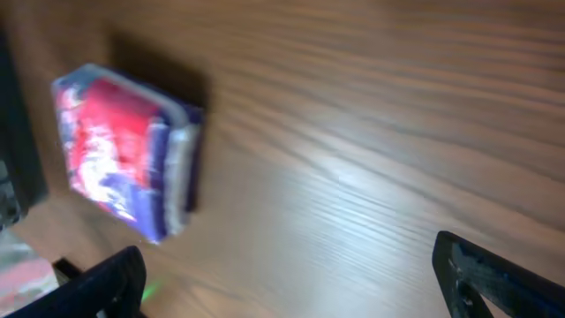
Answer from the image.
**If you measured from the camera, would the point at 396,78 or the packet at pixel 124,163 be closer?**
the point at 396,78

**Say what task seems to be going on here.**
A gripper seems to be getting ready to pick up or move an item on a table, though it isn't holding anything visible.

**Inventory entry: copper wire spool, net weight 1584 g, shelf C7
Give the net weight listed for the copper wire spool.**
The listed net weight is 1584 g.

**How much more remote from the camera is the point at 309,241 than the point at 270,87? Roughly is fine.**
3 cm

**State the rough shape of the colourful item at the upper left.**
Roughly rectangular, boxy

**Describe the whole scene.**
A blurry view looks down on a brown wood-grain surface with soft glare on it. A shiny red, blue and white packet lies at the upper left, next to a dark object at the left edge. Two black gripper tips show at the bottom, with a pinkish-white patch and a small green glow near the lower left.

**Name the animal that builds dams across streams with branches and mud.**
The beaver

